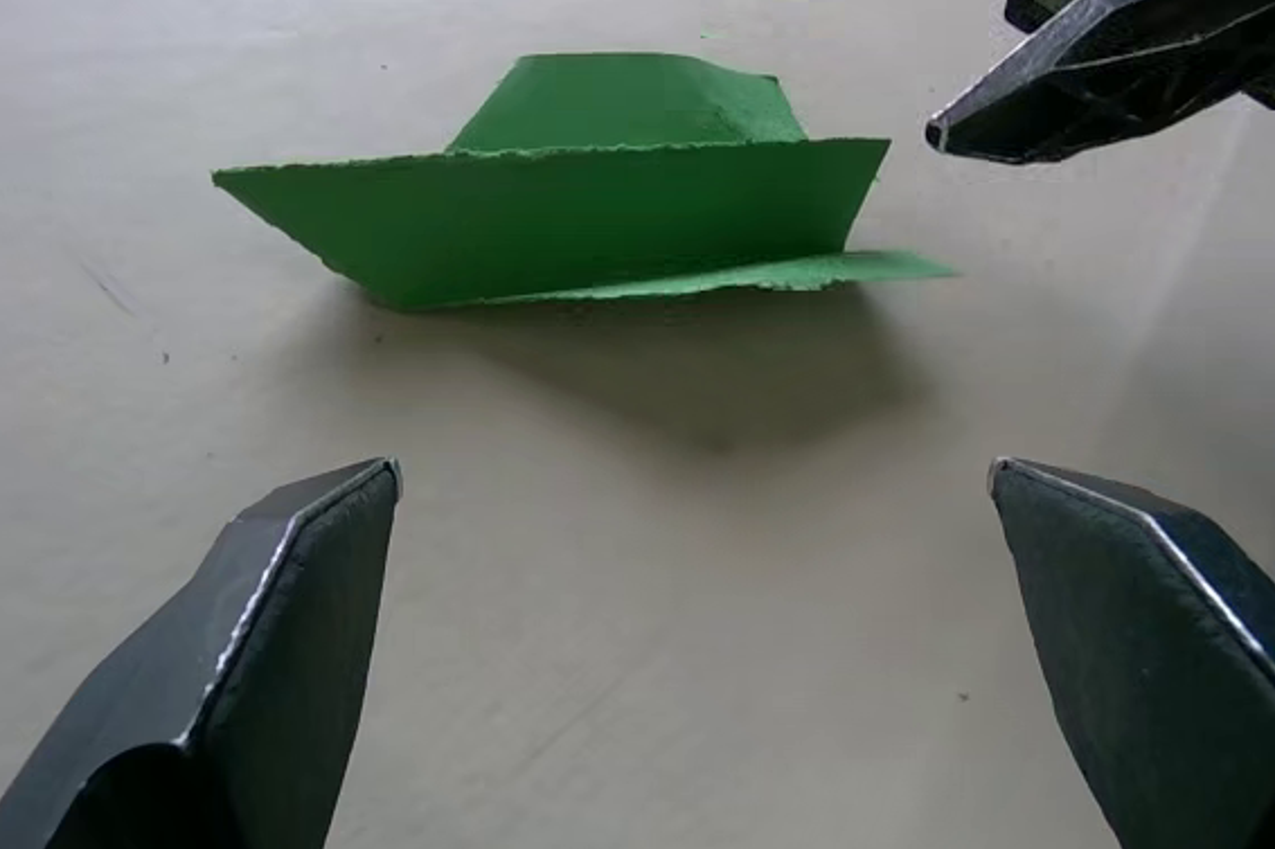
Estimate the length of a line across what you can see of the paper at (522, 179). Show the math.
Actual size ~ 12.5 cm
Edges: (236, 196), (879, 160)
Size in the image = sqrt((879 - 236)**2 + (196 - 160)**2) = 644 px
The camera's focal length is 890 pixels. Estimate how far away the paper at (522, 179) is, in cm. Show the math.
Distance from the camera = focal length * actual size / size in the image = 890 * 12.5 / 644 = 17.3 cm
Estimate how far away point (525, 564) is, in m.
0.147
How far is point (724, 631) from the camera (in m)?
0.148
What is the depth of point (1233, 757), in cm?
6.2
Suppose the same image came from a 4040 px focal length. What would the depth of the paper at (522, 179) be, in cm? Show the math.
Distance from the camera = focal length * actual size / size in the image = 4040 * 12.5 / 644 = 78.4 cm
